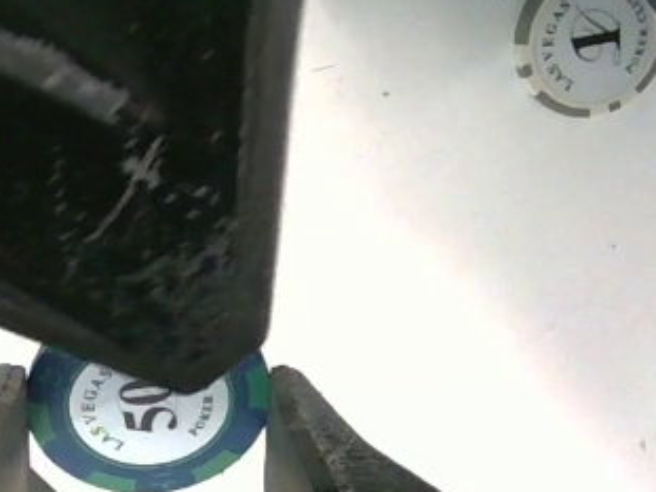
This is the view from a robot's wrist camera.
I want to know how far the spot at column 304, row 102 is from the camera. 23.5 centimetres.
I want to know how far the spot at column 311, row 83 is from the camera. 23.4 centimetres.
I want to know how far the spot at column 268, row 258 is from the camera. 8.3 centimetres.
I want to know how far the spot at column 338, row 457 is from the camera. 10.4 centimetres.
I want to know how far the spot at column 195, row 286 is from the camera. 8.2 centimetres.
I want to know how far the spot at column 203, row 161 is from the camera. 7.1 centimetres.
